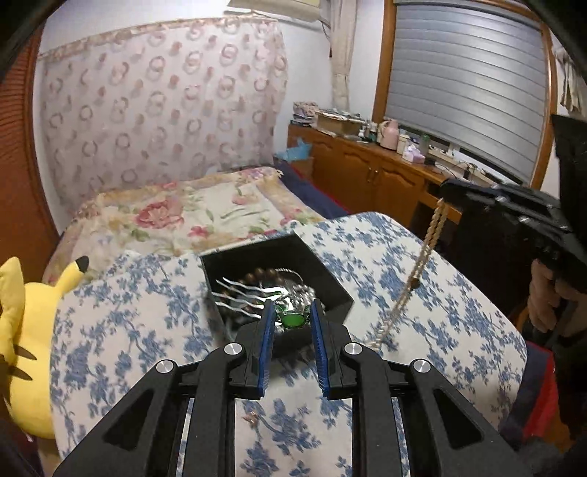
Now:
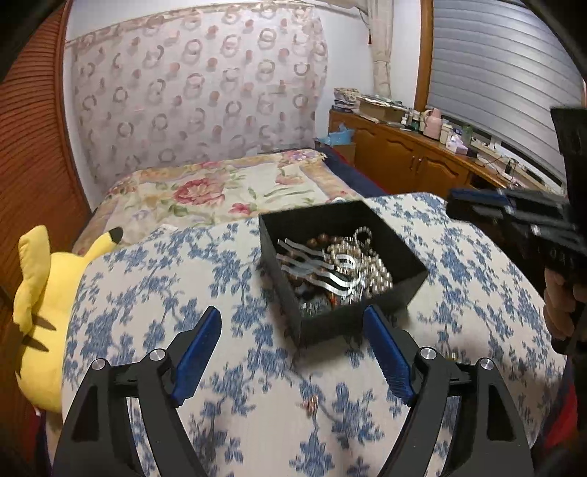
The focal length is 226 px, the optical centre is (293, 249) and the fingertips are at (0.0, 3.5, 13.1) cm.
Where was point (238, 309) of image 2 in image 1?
[189, 339]
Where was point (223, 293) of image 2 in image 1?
[177, 325]
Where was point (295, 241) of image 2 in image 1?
[231, 279]
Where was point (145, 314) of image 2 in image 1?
[114, 345]
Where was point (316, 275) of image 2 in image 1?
[252, 308]
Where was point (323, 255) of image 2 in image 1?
[258, 289]
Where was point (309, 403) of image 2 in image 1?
[251, 416]
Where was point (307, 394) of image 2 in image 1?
[249, 409]
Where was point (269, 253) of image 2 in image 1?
[210, 290]
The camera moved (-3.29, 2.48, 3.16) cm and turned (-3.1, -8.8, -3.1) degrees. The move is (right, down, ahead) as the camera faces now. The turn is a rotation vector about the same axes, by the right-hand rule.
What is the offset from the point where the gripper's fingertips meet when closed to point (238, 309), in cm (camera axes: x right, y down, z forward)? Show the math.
Same point in image 1: (189, 339)
Lens distortion: too large to triangulate
Depth ≈ 21.0 cm
Right of the camera ≈ -5.3 cm
Down from the camera ≈ 5.8 cm
From the fingertips = (right, down, depth) - fingertips = (-5.3, 5.8, 21.0) - (0.0, 3.5, 13.1) = (-5.3, 2.3, 7.9) cm
Between the fingers? no
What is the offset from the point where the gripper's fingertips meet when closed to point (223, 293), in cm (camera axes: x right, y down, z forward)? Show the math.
Same point in image 1: (177, 325)
Lens distortion: too large to triangulate
Depth ≈ 22.4 cm
Right of the camera ≈ -7.2 cm
Down from the camera ≈ 4.5 cm
From the fingertips = (right, down, depth) - fingertips = (-7.2, 4.5, 22.4) - (0.0, 3.5, 13.1) = (-7.2, 1.0, 9.3) cm
Between the fingers? no
